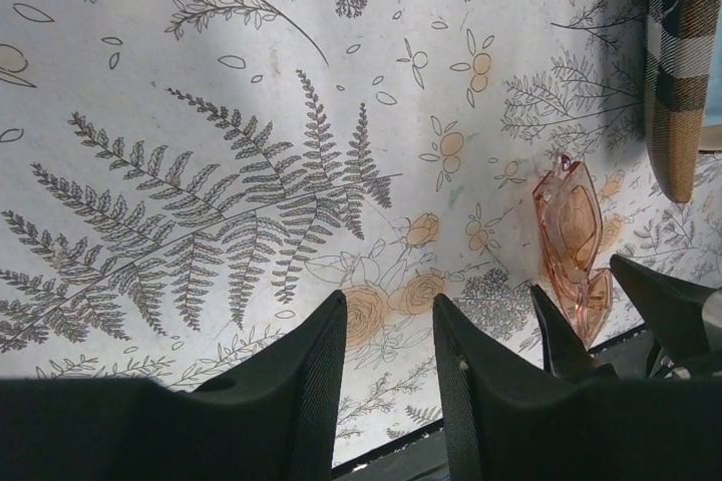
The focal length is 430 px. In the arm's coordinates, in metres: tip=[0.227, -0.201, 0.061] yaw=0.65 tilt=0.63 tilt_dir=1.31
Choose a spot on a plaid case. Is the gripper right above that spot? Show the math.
Plaid case: pixel (680, 19)
Where the gripper would land: (330, 234)
Offset right in the image ≈ 0.142 m
Offset up in the image ≈ 0.086 m
Image right, in the arm's axes = (cos(yaw), sin(yaw)) = (cos(0.65), sin(0.65)) = (0.796, 0.605)
Image up, in the arm's axes = (-sin(yaw), cos(yaw)) = (-0.605, 0.796)
Move = offset right × image right + offset up × image up = 0.142 × (0.796, 0.605) + 0.086 × (-0.605, 0.796) = (0.061, 0.154) m
Goal = tip + move = (0.227, -0.201) + (0.061, 0.154) = (0.288, -0.047) m
Distance to move = √(0.061² + 0.154²) = 0.166 m
Lined up (within 0.02 m)? 0.166 ≥ 0.02, so no
